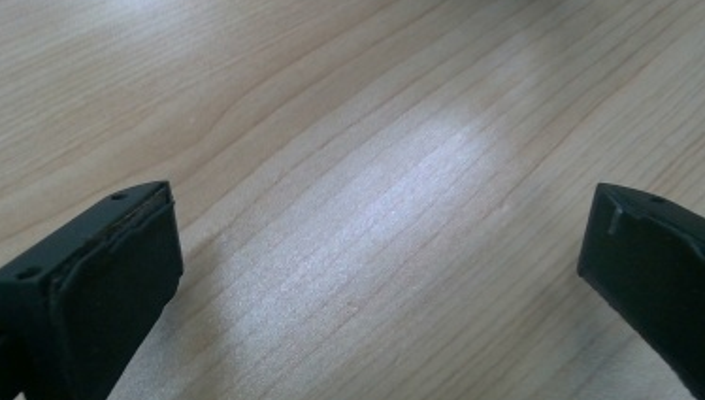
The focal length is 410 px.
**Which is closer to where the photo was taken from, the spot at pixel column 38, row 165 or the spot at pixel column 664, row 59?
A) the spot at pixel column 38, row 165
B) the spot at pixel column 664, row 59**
A) the spot at pixel column 38, row 165

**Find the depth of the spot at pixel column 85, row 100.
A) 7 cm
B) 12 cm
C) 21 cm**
B) 12 cm

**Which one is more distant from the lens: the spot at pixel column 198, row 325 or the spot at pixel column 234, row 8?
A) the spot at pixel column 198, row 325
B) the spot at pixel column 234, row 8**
B) the spot at pixel column 234, row 8

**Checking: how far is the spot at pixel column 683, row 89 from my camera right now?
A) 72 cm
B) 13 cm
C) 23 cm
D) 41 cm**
B) 13 cm

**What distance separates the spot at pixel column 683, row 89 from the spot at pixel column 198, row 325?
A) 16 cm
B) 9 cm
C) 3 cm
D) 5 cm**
A) 16 cm

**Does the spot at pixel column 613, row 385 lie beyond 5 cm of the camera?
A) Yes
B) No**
A) Yes

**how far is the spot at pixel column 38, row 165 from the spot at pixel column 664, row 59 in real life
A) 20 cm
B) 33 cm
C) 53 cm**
A) 20 cm

